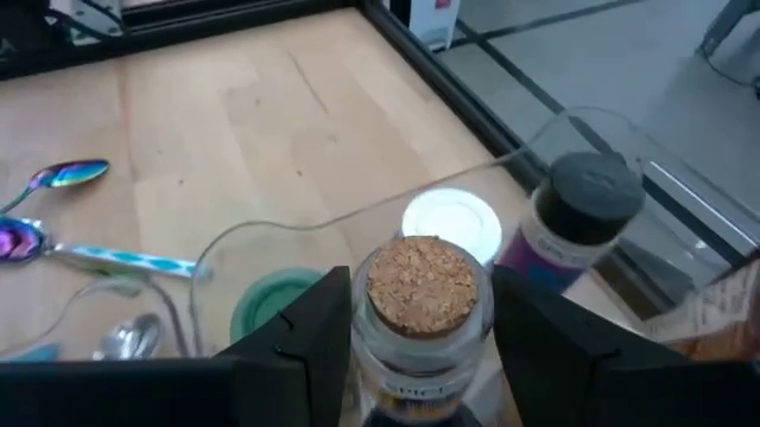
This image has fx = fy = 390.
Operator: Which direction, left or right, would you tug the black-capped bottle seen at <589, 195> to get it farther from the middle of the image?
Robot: right
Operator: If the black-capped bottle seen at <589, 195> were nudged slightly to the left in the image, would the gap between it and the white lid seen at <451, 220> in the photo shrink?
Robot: yes
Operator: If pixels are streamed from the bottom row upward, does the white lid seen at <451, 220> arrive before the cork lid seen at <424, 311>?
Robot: no
